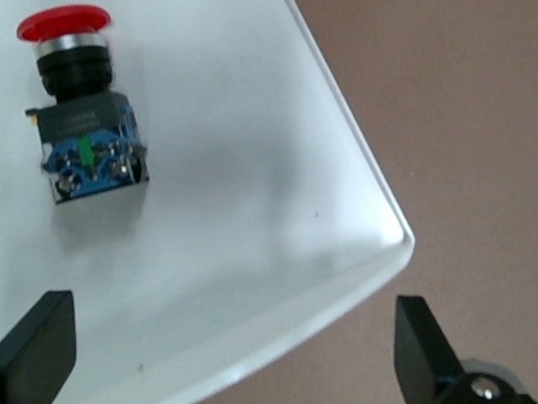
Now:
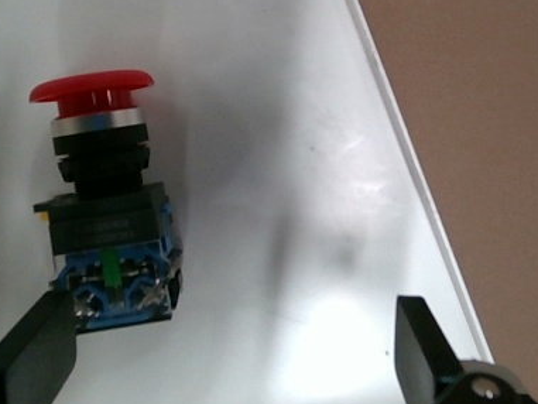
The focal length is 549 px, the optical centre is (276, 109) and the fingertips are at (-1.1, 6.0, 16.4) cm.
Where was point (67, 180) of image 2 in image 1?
[49, 90]
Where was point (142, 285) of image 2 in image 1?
[109, 161]
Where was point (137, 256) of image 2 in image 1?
[104, 139]
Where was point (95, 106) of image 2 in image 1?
[64, 32]
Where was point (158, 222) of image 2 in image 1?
[119, 113]
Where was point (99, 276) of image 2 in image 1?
[77, 158]
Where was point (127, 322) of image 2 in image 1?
[101, 189]
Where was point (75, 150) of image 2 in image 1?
[52, 65]
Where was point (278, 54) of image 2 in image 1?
out of view
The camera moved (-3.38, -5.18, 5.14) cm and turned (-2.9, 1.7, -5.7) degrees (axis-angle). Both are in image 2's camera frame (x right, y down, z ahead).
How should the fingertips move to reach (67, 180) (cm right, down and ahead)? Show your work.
Same point in image 1: (49, 90)
Lens distortion: small
Corrected for the turn = (49, 90) rotated by (2.9, -1.7, 5.7) degrees = (33, 38)
Disparity in y = 38 - 180 = -142 px
Pixels from centre = 38 - 109 = -71 px
Depth = (focal length * move down - pixels from centre * move ahead) / disparity = (549 * (-5.18) - (-71) * 5.14) / (-142) = (-2843.82 - (-364.94)) / (-142) = -2478.88 / (-142) = 17.5 cm
Right of the camera = (x - centre x) * depth / focal length = (67 - 276) * 17.5 / 549 = -6.7 cm
Down from the camera = (y - centre y) * depth / focal length = (180 - 109) * 17.5 / 549 = 2.3 cm
From the fingertips = (right, down, depth) - fingertips = (-6.7, 2.3, 17.5) - (-1.1, 6.0, 16.4) = (-5.6, -3.7, 1.1) cm
Between the fingers? no
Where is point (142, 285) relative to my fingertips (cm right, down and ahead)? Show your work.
Same point in image 1: (109, 161)
Lens distortion: small
Corrected for the turn = (109, 161) rotated by (2.9, -1.7, 5.7) degrees = (89, 116)
Disparity in y = 116 - 285 = -169 px
Pixels from centre = 116 - 109 = 7 px
Depth = (focal length * move down - pixels from centre * move ahead) / disparity = (549 * (-5.18) - 7 * 5.14) / (-169) = (-2843.82 - 35.98) / (-169) = -2879.8 / (-169) = 17.0 cm
Right of the camera = (x - centre x) * depth / focal length = (142 - 276) * 17.0 / 549 = -4.1 cm
Down from the camera = (y - centre y) * depth / focal length = (285 - 109) * 17.0 / 549 = 5.4 cm
From the fingertips = (right, down, depth) - fingertips = (-4.1, 5.4, 17.0) - (-1.1, 6.0, 16.4) = (-3.0, -0.6, 0.6) cm
Between the fingers? maybe
